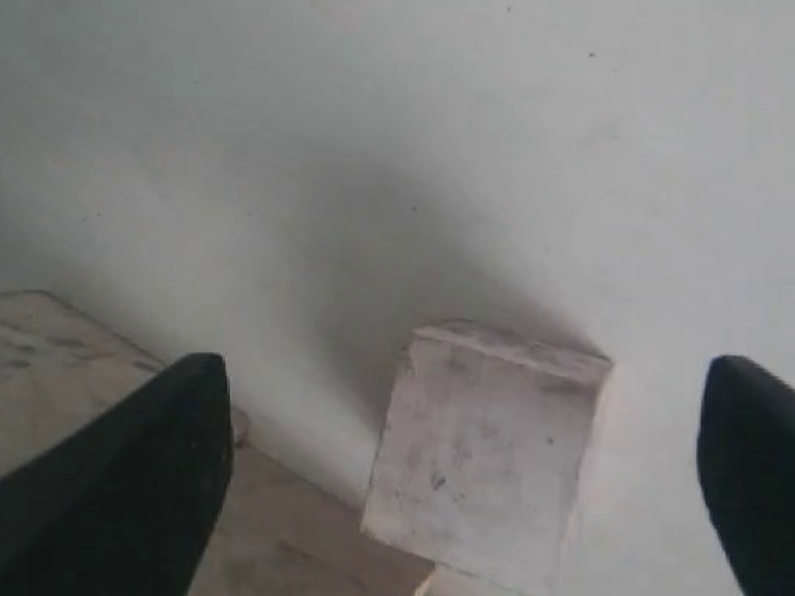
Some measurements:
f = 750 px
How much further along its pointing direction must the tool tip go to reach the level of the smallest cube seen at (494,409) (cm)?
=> 1.0
